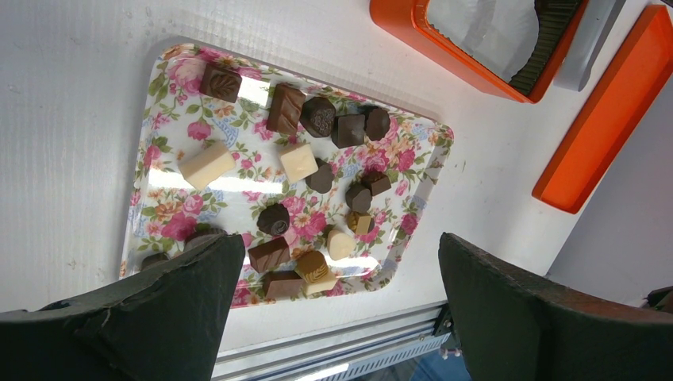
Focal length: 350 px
the chocolate at (318, 111) aperture needed: 1.0 in.
straight-line distance the flowered tray at (190, 119) to the chocolate at (318, 111): 3.7 in.
